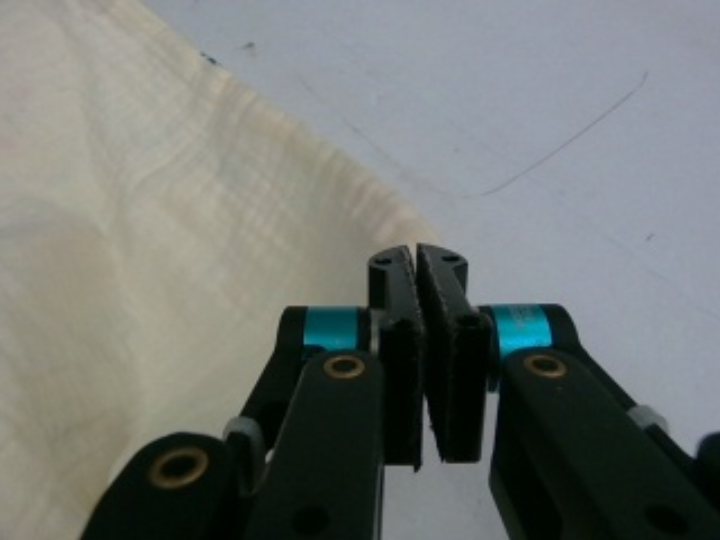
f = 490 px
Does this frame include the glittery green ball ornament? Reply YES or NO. NO
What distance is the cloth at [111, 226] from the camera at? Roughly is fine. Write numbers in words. one hundred ninety-six millimetres
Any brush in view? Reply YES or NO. NO
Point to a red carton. not in the image
